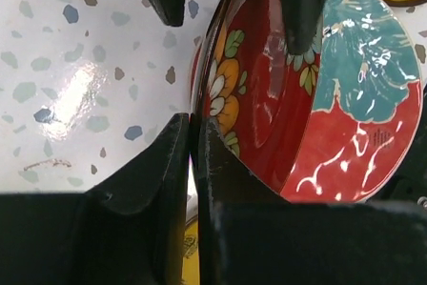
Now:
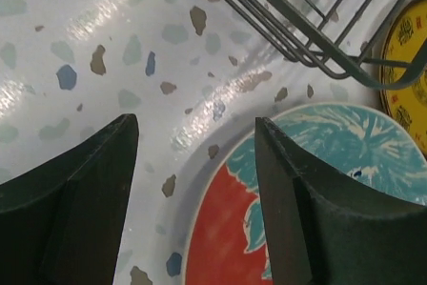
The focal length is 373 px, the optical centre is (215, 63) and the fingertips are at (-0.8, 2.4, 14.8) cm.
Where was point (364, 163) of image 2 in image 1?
[331, 21]
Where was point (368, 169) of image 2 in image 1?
[336, 25]
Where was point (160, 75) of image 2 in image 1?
out of view
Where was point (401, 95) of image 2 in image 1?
out of view
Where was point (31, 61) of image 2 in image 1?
[43, 9]
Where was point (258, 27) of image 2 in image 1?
out of view
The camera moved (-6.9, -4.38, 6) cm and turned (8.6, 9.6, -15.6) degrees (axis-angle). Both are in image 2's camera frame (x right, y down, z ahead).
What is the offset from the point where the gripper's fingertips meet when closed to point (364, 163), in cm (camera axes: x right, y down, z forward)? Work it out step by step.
Same point in image 1: (331, 21)
Lens distortion: small
With the camera's turn undone = (331, 21) rotated by (-8.6, -9.6, 15.6) degrees = (265, 100)
Shift in x = 265 - 364 = -99 px
Pixels from centre = 265 - 215 = 50 px
Depth = (focal length × move right - pixels from centre × move ahead) / shift = (373 × (-6.9) - 50 × 6) / (-99) = (-2573.7 - 300) / (-99) = -2873.7 / (-99) = 29.0 cm
Right of the camera ≈ 11.7 cm
Down from the camera ≈ 7.9 cm
From the fingertips = (right, down, depth) - fingertips = (11.7, 7.9, 29.0) - (-0.8, 2.4, 14.8) = (12.5, 5.5, 14.2) cm
Between the fingers? no
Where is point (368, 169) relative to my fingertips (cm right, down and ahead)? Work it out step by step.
Same point in image 1: (336, 25)
Lens distortion: small
With the camera's turn undone = (336, 25) rotated by (-8.6, -9.6, 15.6) degrees = (269, 105)
Shift in x = 269 - 368 = -99 px
Pixels from centre = 269 - 215 = 54 px
Depth = (focal length × move right - pixels from centre × move ahead) / shift = (373 × (-6.9) - 54 × 6) / (-99) = (-2573.7 - 324) / (-99) = -2897.7 / (-99) = 29.3 cm
Right of the camera ≈ 12.1 cm
Down from the camera ≈ 8.4 cm
From the fingertips = (right, down, depth) - fingertips = (12.1, 8.4, 29.3) - (-0.8, 2.4, 14.8) = (12.9, 6.0, 14.5) cm
Between the fingers? no
